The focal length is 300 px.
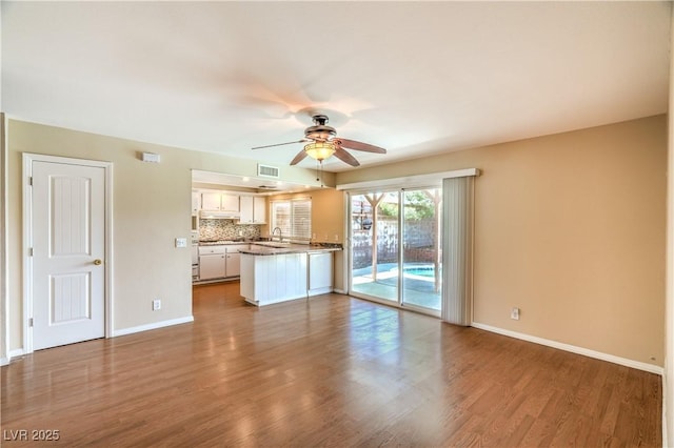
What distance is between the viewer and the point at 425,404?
242 centimetres

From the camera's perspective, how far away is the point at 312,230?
690 centimetres

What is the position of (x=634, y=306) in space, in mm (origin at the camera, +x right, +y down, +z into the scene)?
(3034, 843, 3096)

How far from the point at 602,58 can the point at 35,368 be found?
5426 mm

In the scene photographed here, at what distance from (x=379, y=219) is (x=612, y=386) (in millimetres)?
3777

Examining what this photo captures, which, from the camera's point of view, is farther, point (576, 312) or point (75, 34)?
point (576, 312)

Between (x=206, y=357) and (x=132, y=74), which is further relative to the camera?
(x=206, y=357)

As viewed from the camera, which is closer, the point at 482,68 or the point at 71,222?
the point at 482,68

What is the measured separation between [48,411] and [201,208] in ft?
17.3

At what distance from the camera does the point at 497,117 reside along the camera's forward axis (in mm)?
3068

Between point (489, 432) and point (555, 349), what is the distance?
6.77 ft

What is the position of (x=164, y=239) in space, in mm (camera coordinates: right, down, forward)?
(-2399, 213, 4230)

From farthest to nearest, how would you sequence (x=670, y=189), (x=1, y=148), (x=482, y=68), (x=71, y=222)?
(x=71, y=222) → (x=1, y=148) → (x=482, y=68) → (x=670, y=189)

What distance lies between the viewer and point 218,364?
3.09 meters

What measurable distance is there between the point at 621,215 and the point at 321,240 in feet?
15.9

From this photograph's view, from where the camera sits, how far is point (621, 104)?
2740 mm

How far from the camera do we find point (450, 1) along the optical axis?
58.9 inches

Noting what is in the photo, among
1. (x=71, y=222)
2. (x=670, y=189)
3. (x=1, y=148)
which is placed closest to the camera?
(x=670, y=189)

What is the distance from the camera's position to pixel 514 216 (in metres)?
3.93

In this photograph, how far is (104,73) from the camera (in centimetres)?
221

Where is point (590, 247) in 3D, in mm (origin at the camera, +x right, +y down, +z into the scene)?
(2799, 262, 3355)

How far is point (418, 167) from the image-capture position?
4.96m

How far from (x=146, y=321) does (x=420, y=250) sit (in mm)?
4172
